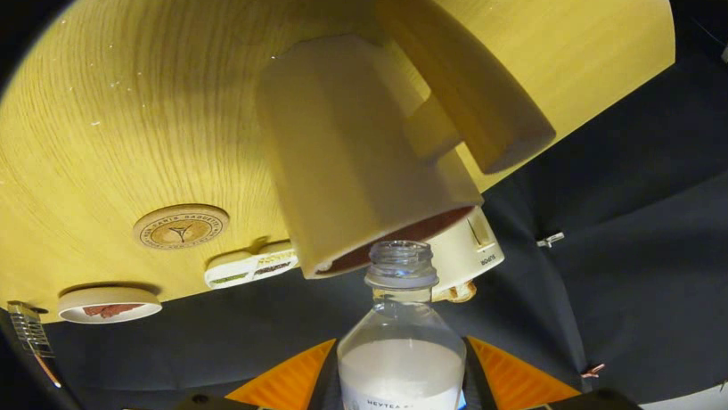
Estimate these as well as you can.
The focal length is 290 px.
Input: Which is nearer in depth, the white cup at (355, 146) or the white appliance at (472, 244)?
Output: Looks like the white cup.
Input: Between the surface at (425, 36) and the round wooden coaster at (180, 226), which is further from where the shot was taken?
Output: The round wooden coaster at (180, 226) is the farther one.
Input: Please report the distance between the lens and the wooden handle at (463, 92). Use cm.
Output: It's roughly 6.4 cm from the lens.
Input: What distance separates the surface at (488, 328) from the camera? Use cm.
Output: I'd estimate 78.6 cm.
Input: How much more remote from the camera is the surface at (575, 249) than the surface at (474, 138)? Use cm.
Output: 86.9 cm.
Input: What distance separates the surface at (589, 163) from the camera? Use cm.
Output: It's 84.6 cm away.
Input: Can you estimate how far the white appliance at (472, 244) is from the wooden handle at (463, 92)? Use cm.
Output: Roughly 38.7 cm in a straight line.
